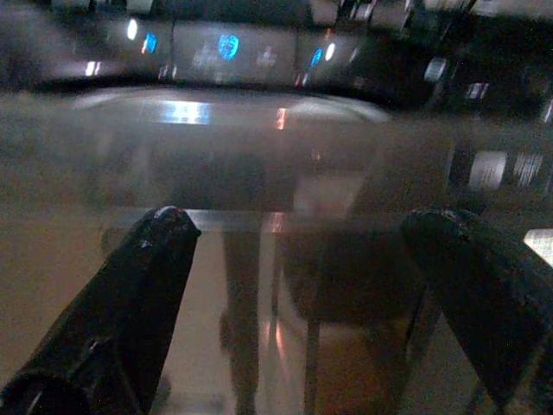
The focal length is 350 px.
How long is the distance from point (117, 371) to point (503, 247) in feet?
0.248

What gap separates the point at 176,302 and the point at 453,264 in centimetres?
7.1

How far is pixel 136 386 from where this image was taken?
66mm

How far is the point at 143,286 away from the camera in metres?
0.066

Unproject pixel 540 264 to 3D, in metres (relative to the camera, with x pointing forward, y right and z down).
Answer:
(0.069, 0.052, 0.012)

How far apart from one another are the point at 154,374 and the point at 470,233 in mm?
71

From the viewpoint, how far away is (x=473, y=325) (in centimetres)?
7.9

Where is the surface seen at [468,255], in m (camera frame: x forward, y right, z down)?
(0.078, 0.043, 0.011)

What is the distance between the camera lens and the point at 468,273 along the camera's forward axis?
0.076 metres

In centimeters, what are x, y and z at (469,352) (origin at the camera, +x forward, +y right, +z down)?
(7.7, 4.3, 3.3)

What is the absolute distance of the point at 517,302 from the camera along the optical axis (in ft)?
0.210

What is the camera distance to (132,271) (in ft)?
0.211

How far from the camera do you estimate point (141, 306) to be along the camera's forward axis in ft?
0.219

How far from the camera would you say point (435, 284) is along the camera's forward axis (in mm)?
88

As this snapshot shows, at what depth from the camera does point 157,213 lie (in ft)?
0.274

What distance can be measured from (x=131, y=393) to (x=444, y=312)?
7.6 cm

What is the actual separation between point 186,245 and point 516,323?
0.074 meters

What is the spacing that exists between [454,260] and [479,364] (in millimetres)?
23
